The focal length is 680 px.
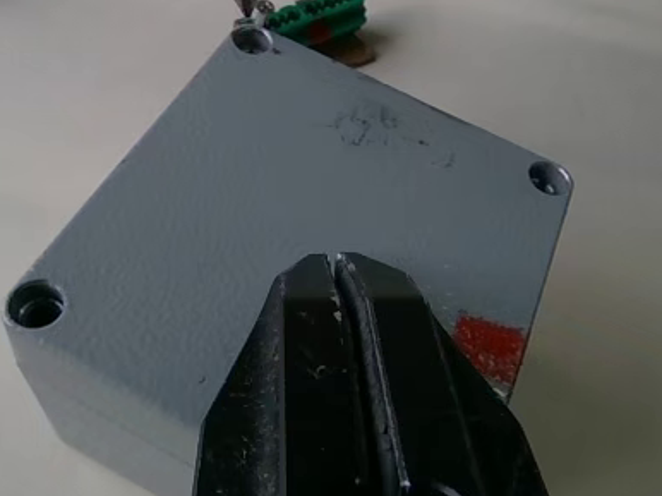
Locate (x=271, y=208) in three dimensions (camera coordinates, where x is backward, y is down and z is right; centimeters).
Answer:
(-11.3, -0.7, -1.0)

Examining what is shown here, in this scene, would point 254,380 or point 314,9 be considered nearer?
point 254,380

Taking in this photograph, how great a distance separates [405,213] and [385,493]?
0.065 meters

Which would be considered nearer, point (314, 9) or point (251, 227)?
point (251, 227)

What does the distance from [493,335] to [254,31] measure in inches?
2.86

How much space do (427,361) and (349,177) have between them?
5.6 cm

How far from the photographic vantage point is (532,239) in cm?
12.2

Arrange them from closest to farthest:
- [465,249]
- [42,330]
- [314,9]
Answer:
[42,330] < [465,249] < [314,9]

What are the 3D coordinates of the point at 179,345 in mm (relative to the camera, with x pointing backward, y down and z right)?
(-97, 14, -22)

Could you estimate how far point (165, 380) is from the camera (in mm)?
93

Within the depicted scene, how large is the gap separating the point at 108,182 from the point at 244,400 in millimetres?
56

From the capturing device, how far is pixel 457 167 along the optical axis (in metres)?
0.128

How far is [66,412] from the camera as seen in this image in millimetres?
116

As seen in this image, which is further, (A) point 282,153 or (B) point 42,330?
(A) point 282,153

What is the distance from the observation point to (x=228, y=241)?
4.26 inches

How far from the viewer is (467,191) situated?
4.92 inches

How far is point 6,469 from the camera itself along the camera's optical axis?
0.134m

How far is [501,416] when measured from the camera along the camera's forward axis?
0.228 feet

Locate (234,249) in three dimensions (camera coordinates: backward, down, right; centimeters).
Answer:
(-10.7, 0.0, -1.6)

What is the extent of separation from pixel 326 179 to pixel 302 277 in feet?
0.099

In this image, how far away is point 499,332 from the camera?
11.0cm

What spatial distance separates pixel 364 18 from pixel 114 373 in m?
0.158

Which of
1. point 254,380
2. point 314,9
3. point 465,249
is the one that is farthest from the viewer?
point 314,9
